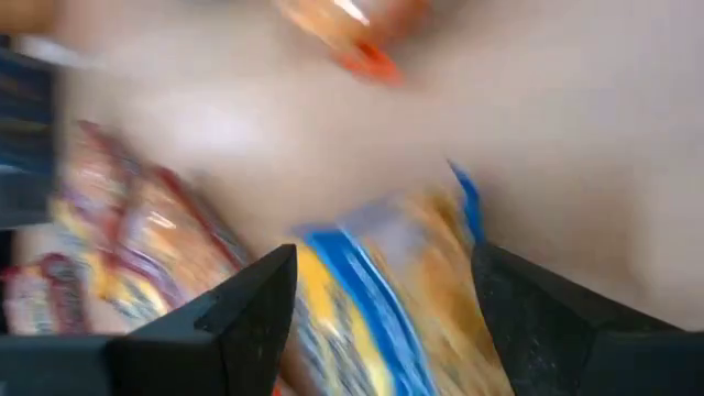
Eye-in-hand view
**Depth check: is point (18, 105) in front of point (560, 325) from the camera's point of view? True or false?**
false

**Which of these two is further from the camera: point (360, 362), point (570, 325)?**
Point (360, 362) is more distant.

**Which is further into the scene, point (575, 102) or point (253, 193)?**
My answer is point (253, 193).

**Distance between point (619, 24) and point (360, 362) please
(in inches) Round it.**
I'd say 6 inches.

